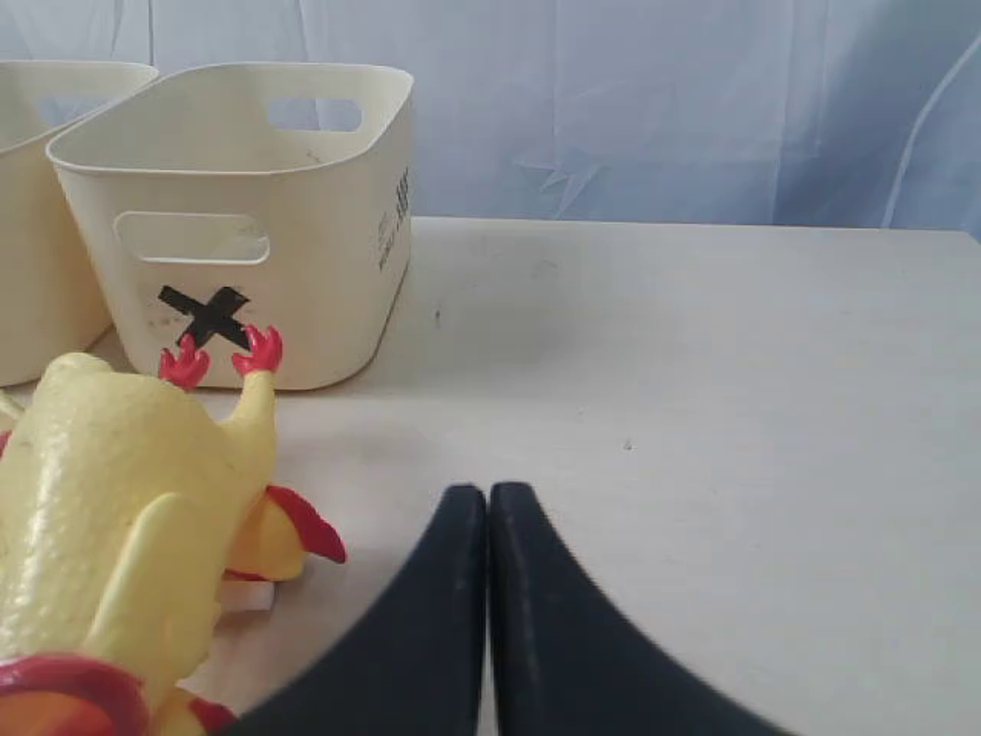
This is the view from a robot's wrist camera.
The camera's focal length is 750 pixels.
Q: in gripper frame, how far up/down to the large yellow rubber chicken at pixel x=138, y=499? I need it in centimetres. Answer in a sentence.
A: The up/down move of the end effector in its own frame that lines it up with the large yellow rubber chicken at pixel x=138, y=499 is 5.4 cm down.
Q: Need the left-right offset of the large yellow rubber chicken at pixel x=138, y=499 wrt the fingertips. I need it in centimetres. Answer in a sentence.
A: Centering the tool tip on the large yellow rubber chicken at pixel x=138, y=499 calls for a sideways translation of 10.4 cm to the left.
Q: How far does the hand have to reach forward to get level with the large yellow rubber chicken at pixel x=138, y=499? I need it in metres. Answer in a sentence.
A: For the fingertips to be even with the large yellow rubber chicken at pixel x=138, y=499, the arm must advance 0.098 m.
